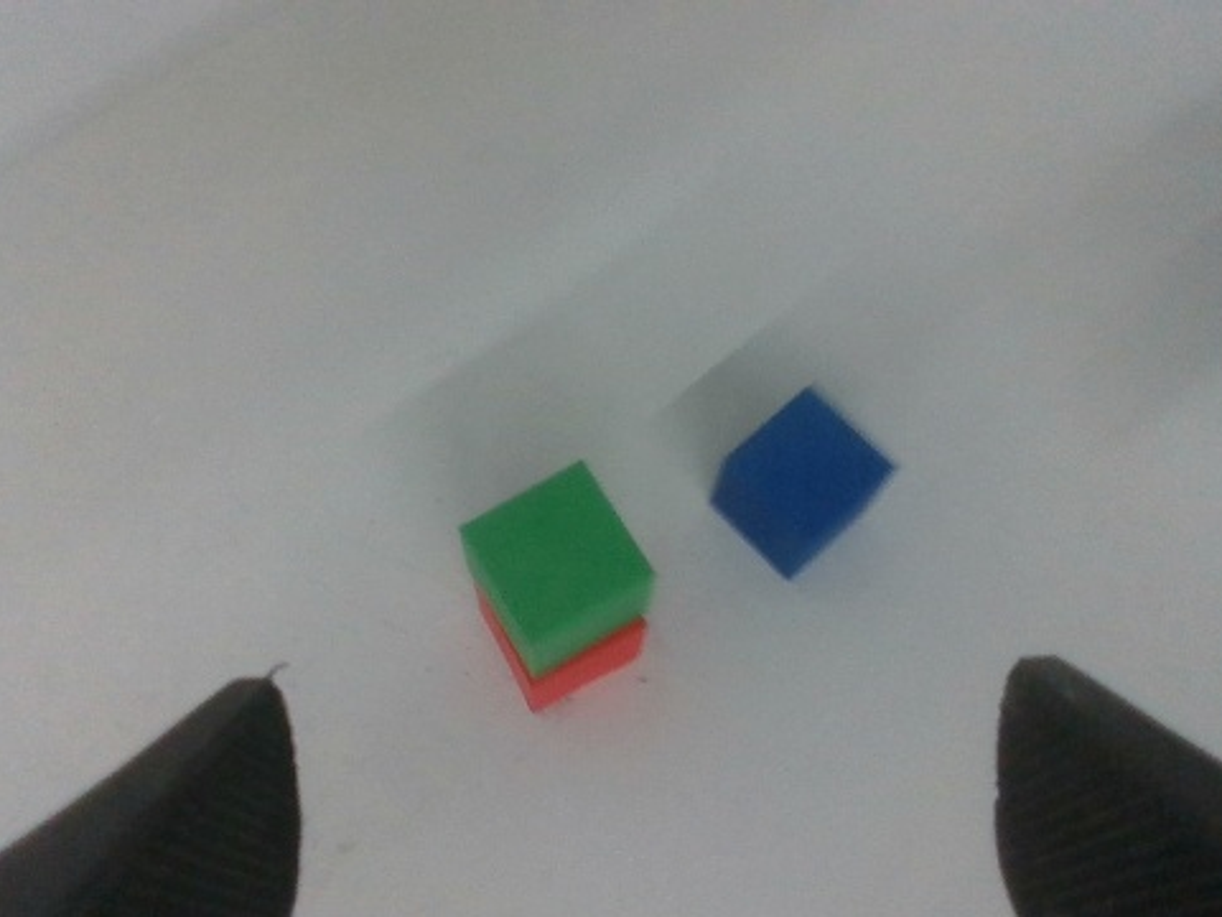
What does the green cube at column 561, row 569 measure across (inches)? 2.0 inches
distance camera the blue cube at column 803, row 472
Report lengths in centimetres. 45.7 centimetres
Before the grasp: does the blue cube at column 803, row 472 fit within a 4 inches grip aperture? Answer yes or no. yes
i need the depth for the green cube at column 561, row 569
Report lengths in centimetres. 38.6 centimetres
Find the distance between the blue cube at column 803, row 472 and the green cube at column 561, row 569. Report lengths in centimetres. 12.1 centimetres
